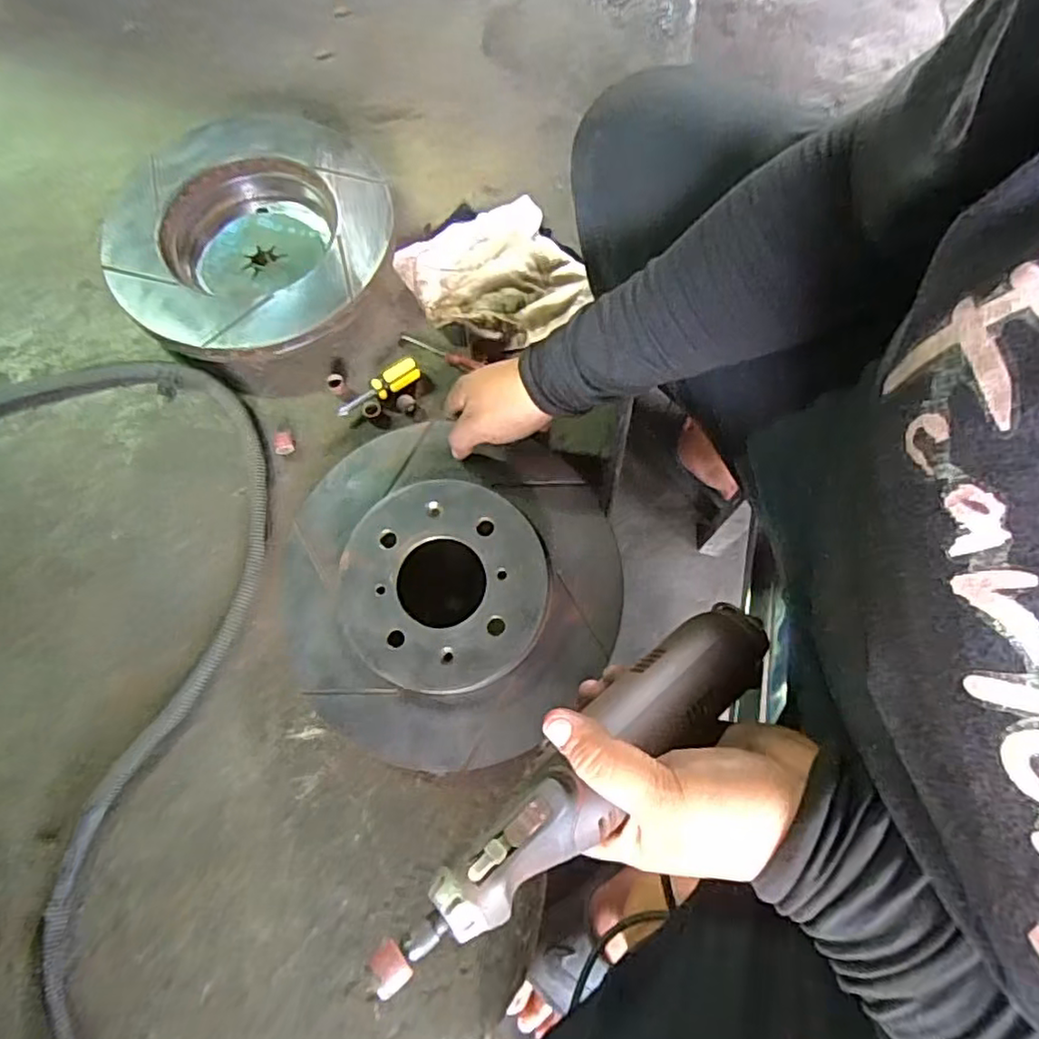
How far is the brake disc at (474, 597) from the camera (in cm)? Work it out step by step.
Opposite edges: (441, 420), (441, 775)
Actual span across the view ≈ 26.2 cm
Span in the image = 775 - 420 = 355 px
Focal length ≈ 650 px
Depth = focal length * actual span / span in the image = 650 * 26.2 / 355 = 48.0 cm
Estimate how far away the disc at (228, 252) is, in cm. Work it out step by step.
Opposite edges: (101, 232), (393, 232)
Actual span across the view ≈ 27.0 cm
Span in the image = 393 - 101 = 292 px
Depth = focal length * actual span / span in the image = 650 * 27.0 / 292 = 60.1 cm
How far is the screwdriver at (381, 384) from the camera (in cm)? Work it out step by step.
Opposite edges: (339, 416), (415, 359)
Actual span across the view ≈ 8.2 cm
Span in the image = sqrt((415 - 339)^2 + (416 - 359)^2) = 95 px
Depth = focal length * actual span / span in the image = 650 * 8.2 / 95 = 56.1 cm
